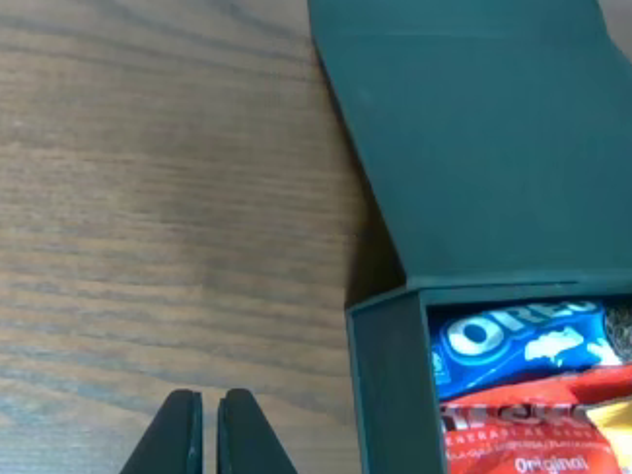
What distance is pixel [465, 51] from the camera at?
40.2 cm

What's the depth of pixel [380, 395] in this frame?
31.3 cm

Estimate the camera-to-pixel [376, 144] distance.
32.7 cm

